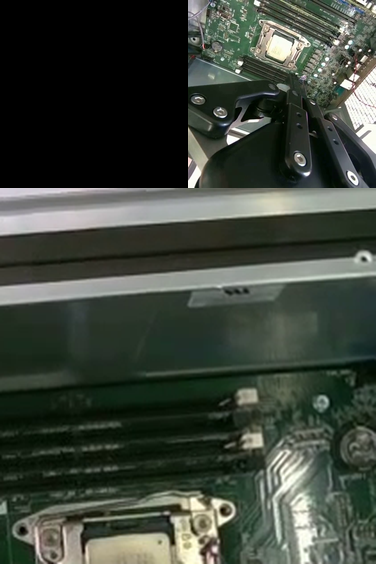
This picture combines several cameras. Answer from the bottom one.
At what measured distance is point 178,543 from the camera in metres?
0.317

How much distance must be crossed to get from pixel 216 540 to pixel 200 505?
0.67 inches

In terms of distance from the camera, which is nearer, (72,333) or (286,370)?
(72,333)

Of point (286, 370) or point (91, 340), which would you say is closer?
point (91, 340)

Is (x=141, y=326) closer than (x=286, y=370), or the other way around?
(x=141, y=326)

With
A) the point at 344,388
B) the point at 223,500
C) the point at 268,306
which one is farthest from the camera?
the point at 344,388

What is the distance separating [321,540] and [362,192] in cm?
19.1

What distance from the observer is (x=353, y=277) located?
0.201 metres

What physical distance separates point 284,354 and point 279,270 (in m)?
0.133

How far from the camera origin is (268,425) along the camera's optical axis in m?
0.343

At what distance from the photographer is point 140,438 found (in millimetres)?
329

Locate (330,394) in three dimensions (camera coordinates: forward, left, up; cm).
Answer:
(35.2, -6.7, -0.9)

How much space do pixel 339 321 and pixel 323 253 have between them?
0.088m

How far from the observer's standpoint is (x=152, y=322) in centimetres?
25.5

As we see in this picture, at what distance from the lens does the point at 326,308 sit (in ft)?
0.872

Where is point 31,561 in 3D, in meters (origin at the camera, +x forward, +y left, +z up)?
(0.308, 0.071, -0.084)

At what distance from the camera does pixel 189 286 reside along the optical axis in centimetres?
19.1

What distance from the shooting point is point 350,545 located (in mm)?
336

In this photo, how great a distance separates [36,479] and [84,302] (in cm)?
14.8

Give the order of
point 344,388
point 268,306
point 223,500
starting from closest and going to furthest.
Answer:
1. point 268,306
2. point 223,500
3. point 344,388

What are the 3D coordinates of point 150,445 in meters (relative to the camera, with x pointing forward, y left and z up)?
(0.329, 0.018, -0.033)

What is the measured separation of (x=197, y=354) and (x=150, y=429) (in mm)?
46

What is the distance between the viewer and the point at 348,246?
20.1 centimetres
